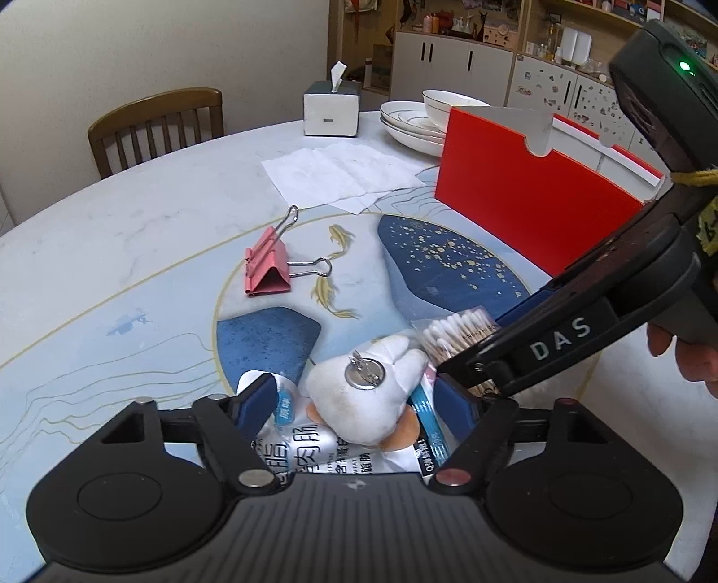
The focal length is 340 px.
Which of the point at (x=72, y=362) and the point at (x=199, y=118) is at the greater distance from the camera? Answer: the point at (x=199, y=118)
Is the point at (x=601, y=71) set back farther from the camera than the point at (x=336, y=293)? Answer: yes
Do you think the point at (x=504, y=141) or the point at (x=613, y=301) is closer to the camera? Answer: the point at (x=613, y=301)
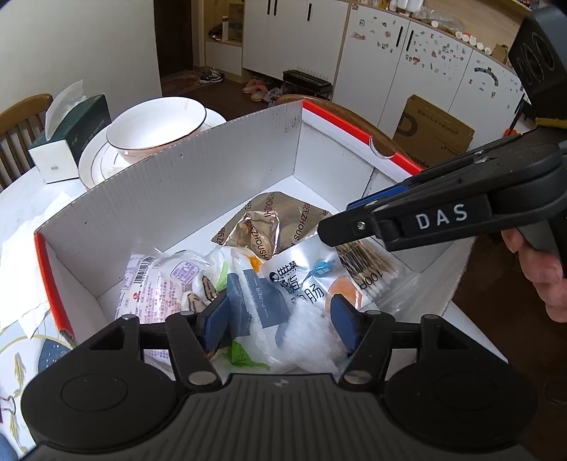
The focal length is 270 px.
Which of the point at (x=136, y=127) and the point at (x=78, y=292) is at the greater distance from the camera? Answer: the point at (x=136, y=127)
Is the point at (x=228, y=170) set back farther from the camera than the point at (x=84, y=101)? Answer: no
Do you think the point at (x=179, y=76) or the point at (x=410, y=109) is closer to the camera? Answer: the point at (x=410, y=109)
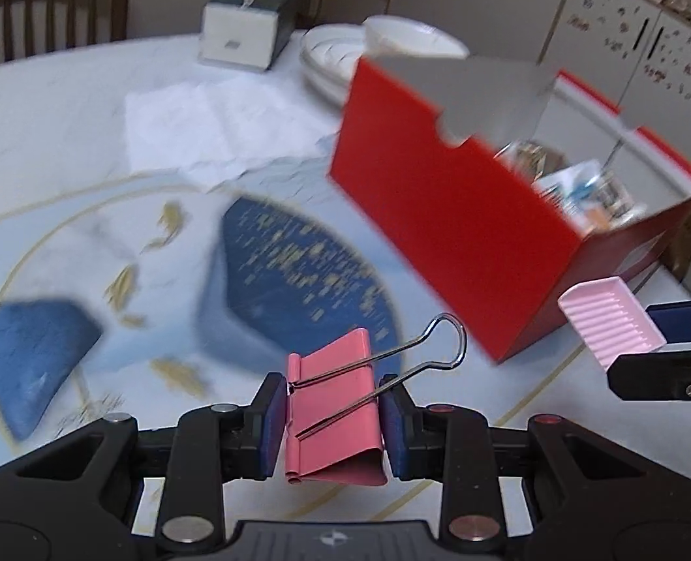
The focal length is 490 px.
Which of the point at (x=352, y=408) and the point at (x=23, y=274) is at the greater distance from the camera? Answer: the point at (x=23, y=274)
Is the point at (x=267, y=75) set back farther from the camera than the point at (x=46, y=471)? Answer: yes
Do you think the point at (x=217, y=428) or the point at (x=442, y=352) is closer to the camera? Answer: the point at (x=217, y=428)
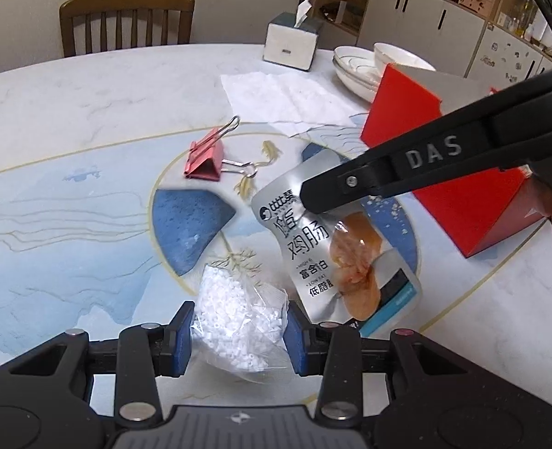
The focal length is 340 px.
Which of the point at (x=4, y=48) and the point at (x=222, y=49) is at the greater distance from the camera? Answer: the point at (x=4, y=48)
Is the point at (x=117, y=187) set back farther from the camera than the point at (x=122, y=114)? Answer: no
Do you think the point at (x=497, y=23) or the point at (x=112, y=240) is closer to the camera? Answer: the point at (x=112, y=240)
